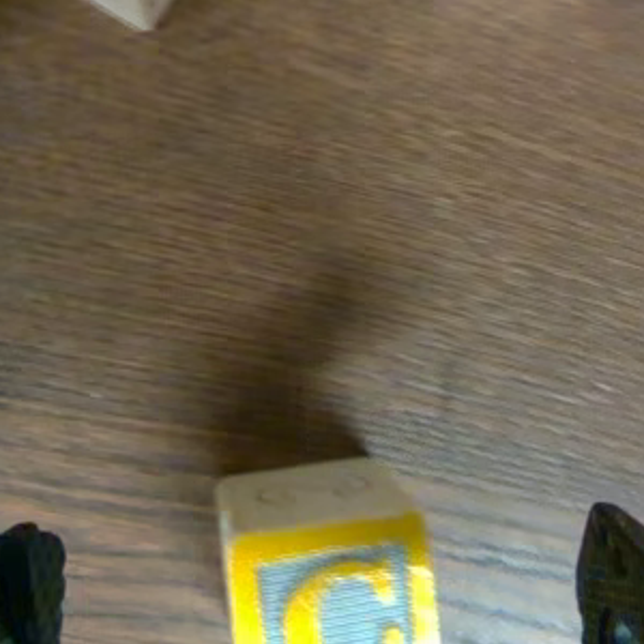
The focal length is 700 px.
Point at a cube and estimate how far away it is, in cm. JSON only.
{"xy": [323, 527], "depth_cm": 10.5}
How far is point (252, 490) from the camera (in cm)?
12.1
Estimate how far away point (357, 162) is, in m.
0.130
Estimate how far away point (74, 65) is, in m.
0.122
